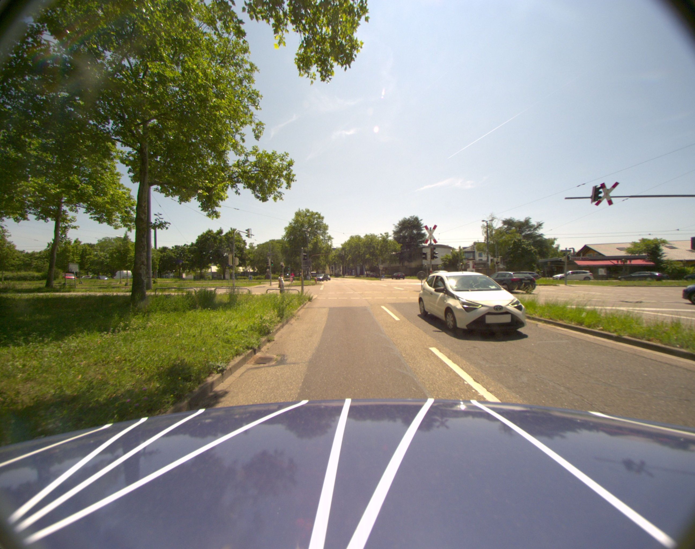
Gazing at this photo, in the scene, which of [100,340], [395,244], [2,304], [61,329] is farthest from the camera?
[395,244]

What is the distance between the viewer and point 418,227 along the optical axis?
229ft

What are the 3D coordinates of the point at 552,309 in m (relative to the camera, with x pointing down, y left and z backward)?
(0.91, -5.74, -6.89)

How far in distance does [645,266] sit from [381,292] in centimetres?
5503

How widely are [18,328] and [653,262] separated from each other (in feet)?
228

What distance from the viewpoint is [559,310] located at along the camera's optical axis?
662cm

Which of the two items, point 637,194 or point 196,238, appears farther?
point 196,238

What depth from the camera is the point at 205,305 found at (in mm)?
9806

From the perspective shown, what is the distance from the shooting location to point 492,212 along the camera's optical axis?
52.0 meters

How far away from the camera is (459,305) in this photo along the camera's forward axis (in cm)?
644

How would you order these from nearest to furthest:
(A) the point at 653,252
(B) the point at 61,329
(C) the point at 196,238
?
(B) the point at 61,329, (A) the point at 653,252, (C) the point at 196,238

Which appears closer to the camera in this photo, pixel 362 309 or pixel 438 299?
pixel 438 299

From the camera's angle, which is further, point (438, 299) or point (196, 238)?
point (196, 238)

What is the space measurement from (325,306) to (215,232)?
174ft

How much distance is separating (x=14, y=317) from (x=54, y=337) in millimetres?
4272

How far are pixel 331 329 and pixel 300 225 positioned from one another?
5784 cm

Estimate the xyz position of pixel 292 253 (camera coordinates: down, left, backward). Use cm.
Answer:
(-586, 1411, -6088)

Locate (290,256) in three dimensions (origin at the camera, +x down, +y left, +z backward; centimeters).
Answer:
(-532, 1510, -6357)

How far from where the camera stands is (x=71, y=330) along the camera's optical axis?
604 centimetres

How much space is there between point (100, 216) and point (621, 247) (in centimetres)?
8162

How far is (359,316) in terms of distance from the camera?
29.1 ft

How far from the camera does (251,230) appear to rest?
76.1 ft

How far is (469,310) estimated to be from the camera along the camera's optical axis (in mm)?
6248
